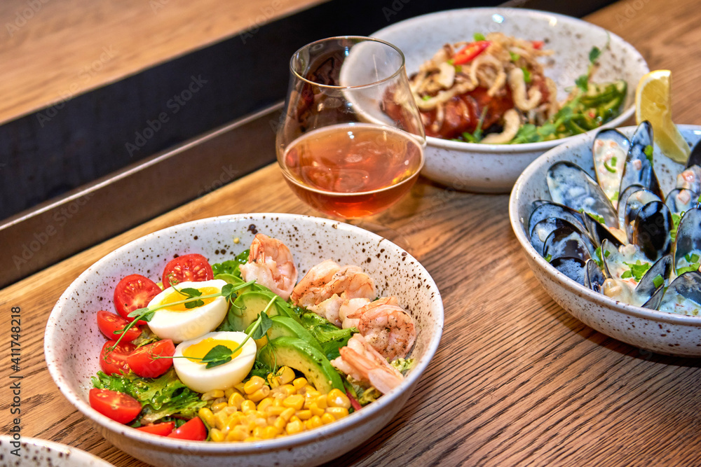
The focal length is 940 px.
Taking depth into account, the seafood dish @ <249, 348> and the shallow ceramic bowl @ <562, 71> are 16 inches apart.
In this image, the depth of the avocado slice @ <302, 362> is roughly 19 inches.
From the point at <502, 66> to the avocado slice @ <302, 362> it is 13 inches.
In this image, the depth of the lemon wedge is roughly 25 inches.
From the viewpoint of this photo, the point at <308, 94> is 22 inches away.
By my estimate, the stemmed beer glass is 23 inches from the camera.
